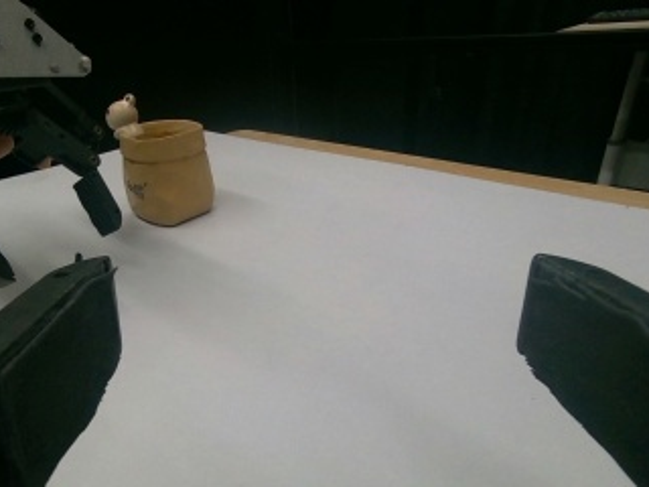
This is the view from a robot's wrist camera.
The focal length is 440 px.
Grasp planning: width of the tan pot at (167, 167)?
A) 7.4 cm
B) 32.5 cm
C) 15.5 cm
Answer: A)
